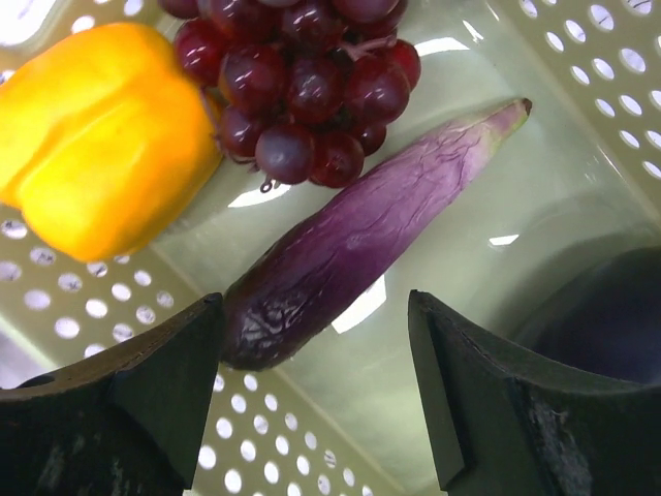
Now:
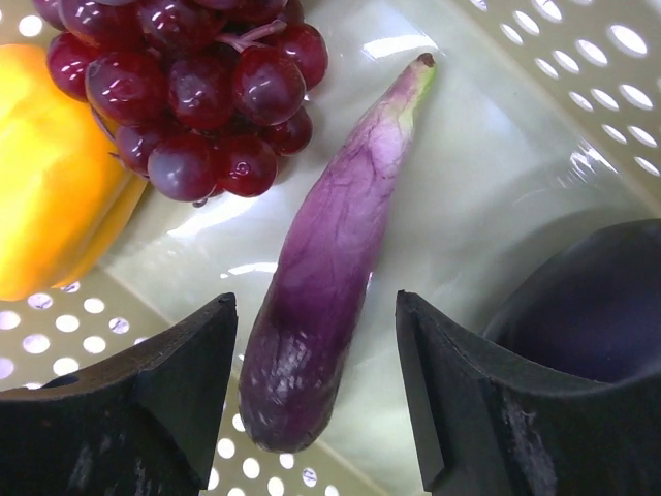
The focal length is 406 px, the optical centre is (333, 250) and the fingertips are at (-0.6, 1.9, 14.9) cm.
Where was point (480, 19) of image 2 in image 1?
[549, 59]
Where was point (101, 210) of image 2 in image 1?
[186, 186]
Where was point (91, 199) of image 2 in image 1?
[184, 175]
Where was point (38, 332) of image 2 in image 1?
[96, 297]
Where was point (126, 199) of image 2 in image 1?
[200, 181]
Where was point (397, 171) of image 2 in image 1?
[467, 186]
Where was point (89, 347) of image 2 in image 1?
[139, 316]
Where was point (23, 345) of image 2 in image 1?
[84, 308]
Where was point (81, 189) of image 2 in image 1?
[177, 165]
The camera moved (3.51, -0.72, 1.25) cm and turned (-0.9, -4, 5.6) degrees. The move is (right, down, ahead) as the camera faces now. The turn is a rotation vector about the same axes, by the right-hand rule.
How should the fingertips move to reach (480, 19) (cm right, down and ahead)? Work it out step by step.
Same point in image 1: (549, 59)
Lens distortion: small
With the camera's turn undone = (549, 59) rotated by (0.9, 4, -5.6) degrees = (567, 21)
Disparity in x = 567 - 480 = 87 px
Pixels from centre = 567 - 333 = 234 px
Depth = (focal length × move right - pixels from centre × move ahead) / disparity = (406 × 3.51 - 234 × 1.25) / 87 = (1425.06 - 292.5) / 87 = 1132.56 / 87 = 13.0 cm
Right of the camera ≈ 4.8 cm
Down from the camera ≈ -7.5 cm
Offset = (right, down, depth) - fingertips = (4.8, -7.5, 13.0) - (-0.6, 1.9, 14.9) = (5.4, -9.4, -1.9) cm
Between the fingers? no
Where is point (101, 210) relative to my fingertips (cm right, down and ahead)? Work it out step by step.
Same point in image 1: (186, 186)
Lens distortion: small
With the camera's turn undone = (186, 186) rotated by (0.9, 4, -5.6) degrees = (211, 194)
Disparity in x = 211 - 101 = 110 px
Pixels from centre = 211 - 333 = -122 px
Depth = (focal length × move right - pixels from centre × move ahead) / disparity = (406 × 3.51 - (-122) × 1.25) / 110 = (1425.06 - (-152.5)) / 110 = 1577.56 / 110 = 14.3 cm
Right of the camera = (x - centre x) × depth / focal length = (101 - 333) × 14.3 / 406 = -8.2 cm
Down from the camera = (y - centre y) × depth / focal length = (210 - 250) × 14.3 / 406 = -1.4 cm
Offset = (right, down, depth) - fingertips = (-8.2, -1.4, 14.3) - (-0.6, 1.9, 14.9) = (-7.6, -3.3, -0.6) cm
Between the fingers? no
